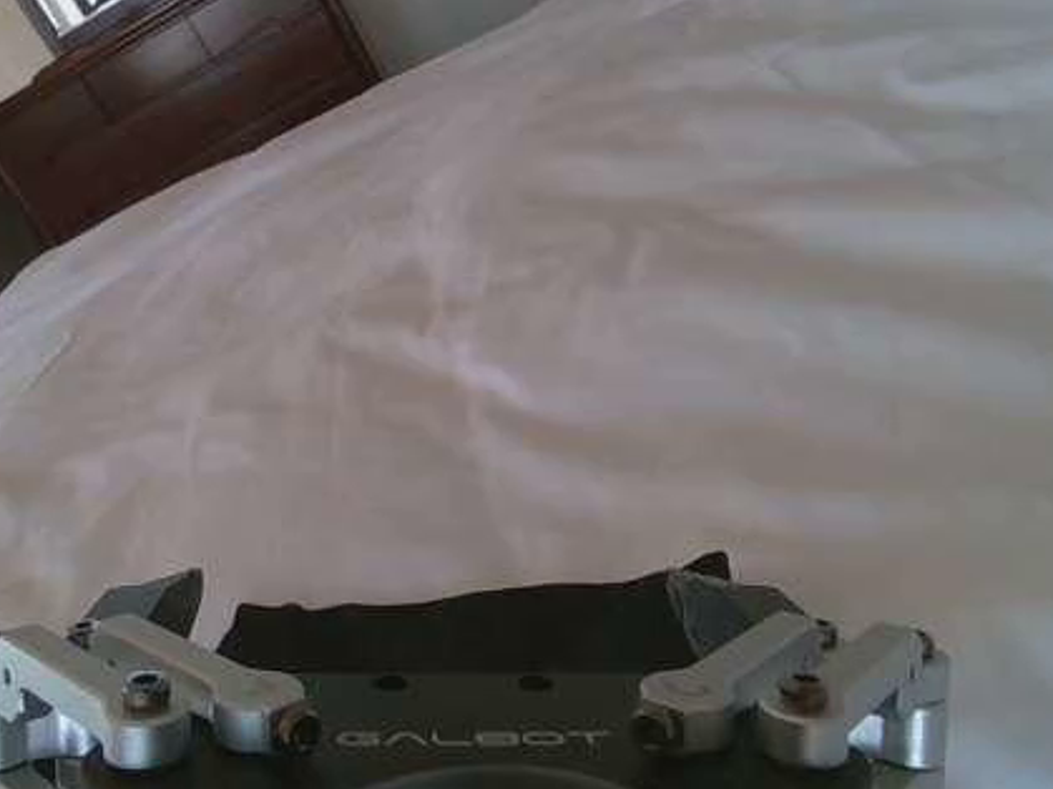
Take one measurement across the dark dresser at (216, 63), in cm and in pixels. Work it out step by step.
Physical size ≈ 112.6 cm
Opposite edges: (3, 176), (337, 1)
Size in pixels = √((337 − 3)² + (176 − 1)²) = 377 px
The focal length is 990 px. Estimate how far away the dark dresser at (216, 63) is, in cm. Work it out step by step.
Distance = focal length × physical size / size in pixels = 990 × 112.6 / 377 = 295.7 cm
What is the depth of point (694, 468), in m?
0.380
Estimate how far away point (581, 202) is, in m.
0.608
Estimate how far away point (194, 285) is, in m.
0.911
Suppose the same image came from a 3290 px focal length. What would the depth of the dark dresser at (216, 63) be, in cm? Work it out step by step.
Distance = focal length × physical size / size in pixels = 3290 × 112.6 / 377 = 982.6 cm
